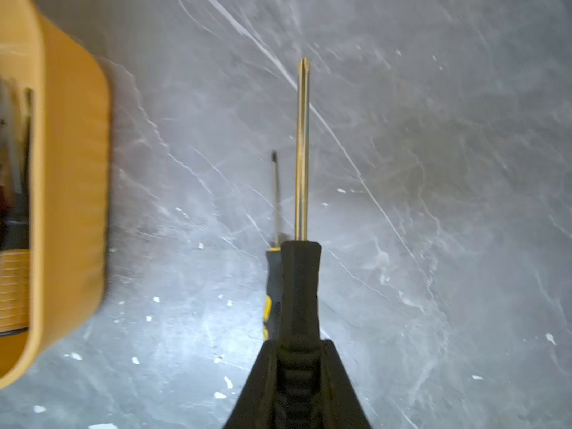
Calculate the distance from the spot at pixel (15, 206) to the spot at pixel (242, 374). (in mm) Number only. 222
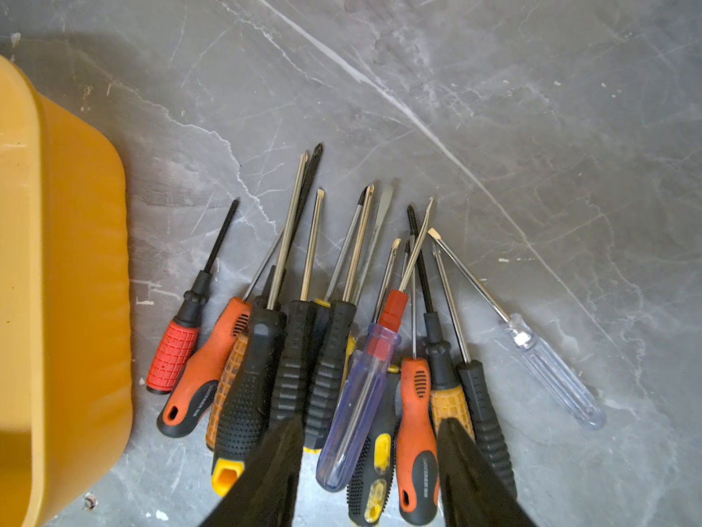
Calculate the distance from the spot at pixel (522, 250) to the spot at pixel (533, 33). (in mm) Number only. 136
